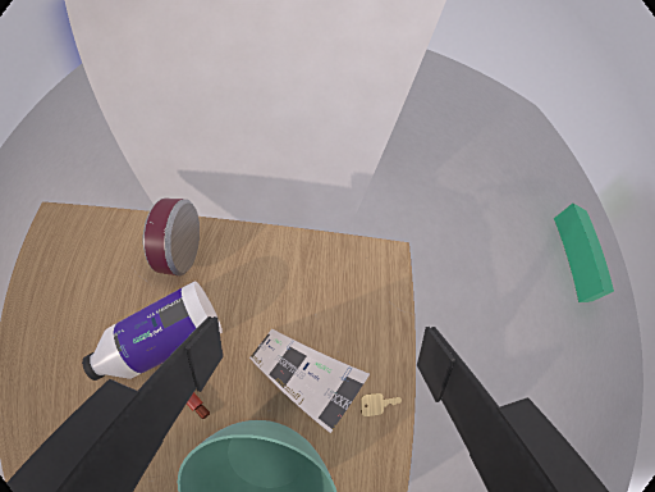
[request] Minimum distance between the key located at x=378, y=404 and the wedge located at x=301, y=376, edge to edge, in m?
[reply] 0.046
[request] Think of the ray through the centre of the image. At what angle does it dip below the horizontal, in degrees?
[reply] 62
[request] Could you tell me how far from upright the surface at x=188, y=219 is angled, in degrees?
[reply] 0
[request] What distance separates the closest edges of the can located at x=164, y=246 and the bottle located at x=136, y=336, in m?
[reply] 0.017
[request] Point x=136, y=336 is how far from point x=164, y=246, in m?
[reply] 0.091
